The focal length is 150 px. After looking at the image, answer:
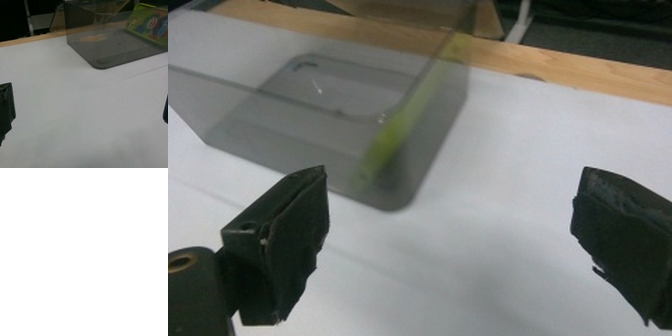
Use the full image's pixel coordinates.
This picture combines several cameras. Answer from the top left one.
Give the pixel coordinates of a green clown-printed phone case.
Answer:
[157, 23]

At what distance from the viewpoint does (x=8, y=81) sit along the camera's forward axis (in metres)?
0.260

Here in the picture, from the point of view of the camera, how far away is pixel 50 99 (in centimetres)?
22.7

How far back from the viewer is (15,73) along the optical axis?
0.281 meters

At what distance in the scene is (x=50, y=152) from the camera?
0.527 feet

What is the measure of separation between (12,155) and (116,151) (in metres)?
0.111

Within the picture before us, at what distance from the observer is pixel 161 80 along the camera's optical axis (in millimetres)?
265

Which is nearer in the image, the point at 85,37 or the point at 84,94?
the point at 84,94

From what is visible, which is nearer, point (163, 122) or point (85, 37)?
point (163, 122)

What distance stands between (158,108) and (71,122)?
0.121 meters

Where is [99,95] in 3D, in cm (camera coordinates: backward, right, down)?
(-23.4, 2.4, 1.8)

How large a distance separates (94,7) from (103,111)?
30.0 cm

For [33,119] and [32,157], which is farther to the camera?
[33,119]

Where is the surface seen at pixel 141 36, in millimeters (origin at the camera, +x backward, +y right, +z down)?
(-285, 104, -88)

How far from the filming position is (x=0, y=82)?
259mm

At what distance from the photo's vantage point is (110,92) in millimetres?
241

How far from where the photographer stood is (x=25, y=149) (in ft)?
0.534

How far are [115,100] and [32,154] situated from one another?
0.132 metres
